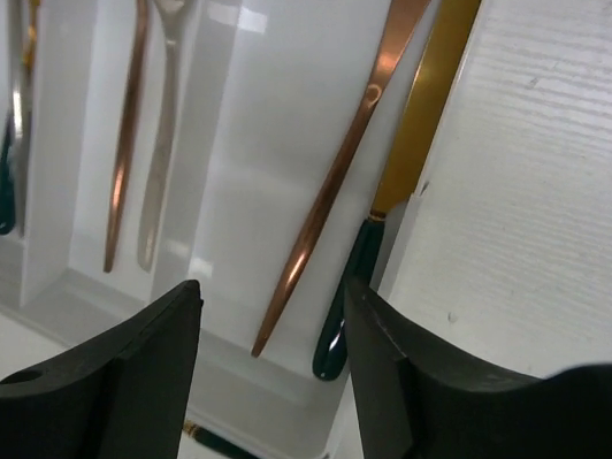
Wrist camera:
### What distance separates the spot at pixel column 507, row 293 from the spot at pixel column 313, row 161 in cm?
10.1

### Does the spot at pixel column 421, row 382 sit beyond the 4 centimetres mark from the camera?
Yes

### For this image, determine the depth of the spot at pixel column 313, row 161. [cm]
20.5

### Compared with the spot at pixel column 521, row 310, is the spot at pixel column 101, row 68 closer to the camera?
No

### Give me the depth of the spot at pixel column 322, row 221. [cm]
20.6

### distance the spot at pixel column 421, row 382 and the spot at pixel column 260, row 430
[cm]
16.8

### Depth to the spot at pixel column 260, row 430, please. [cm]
21.4

